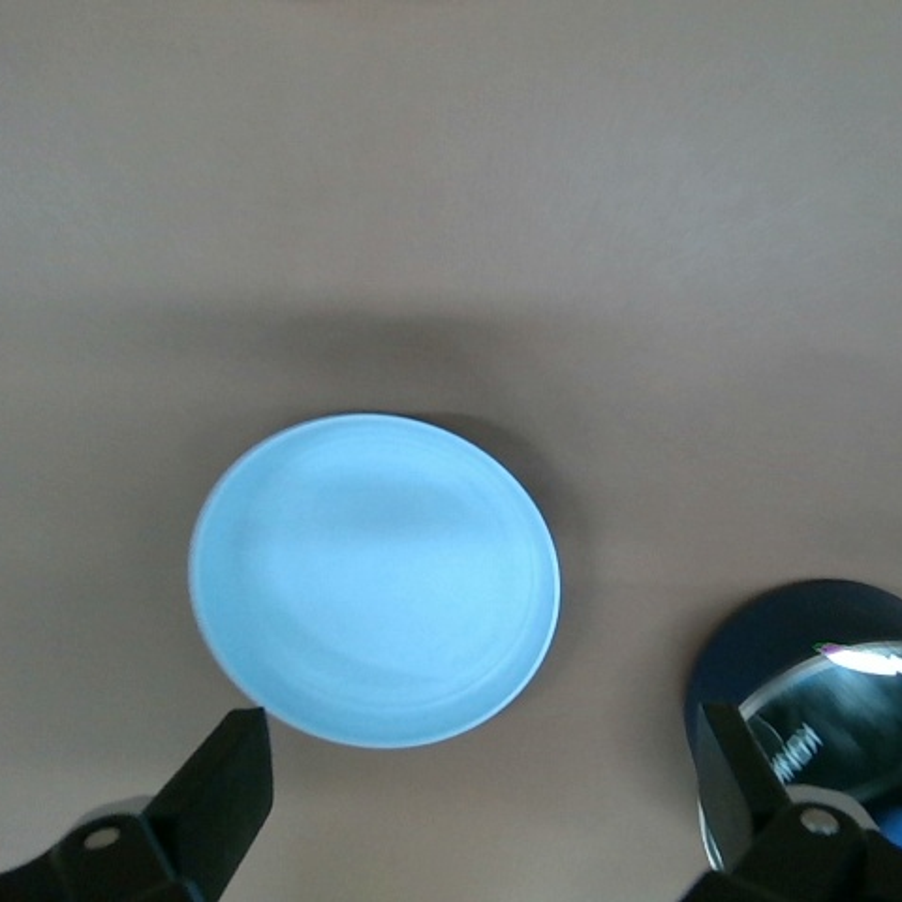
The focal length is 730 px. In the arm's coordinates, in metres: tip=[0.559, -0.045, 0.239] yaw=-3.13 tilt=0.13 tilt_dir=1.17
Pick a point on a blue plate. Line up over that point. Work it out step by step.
Blue plate: at (374, 587)
Going straight down, the gripper lands at: (531, 459)
Gap right in the picture ≈ -0.091 m
Gap up in the picture ≈ -0.074 m
Picture right, in the arm's axes = (cos(yaw), sin(yaw)) = (cos(-3.13), sin(-3.13)) = (-1.000, -0.012)
Picture up, in the arm's axes = (-sin(yaw), cos(yaw)) = (0.012, -1.000)
Move = gap right × picture right + gap up × picture up = -0.091 × (-1.000, -0.012) + (-0.074) × (0.012, -1.000) = (0.090, 0.075) m
Goal = tip + move = (0.559, -0.045) + (0.090, 0.075) = (0.649, 0.030) m
Distance to move = √(0.090² + 0.075²) = 0.117 m
Already lined up (within 0.02 m)? 0.117 ≥ 0.02, so no
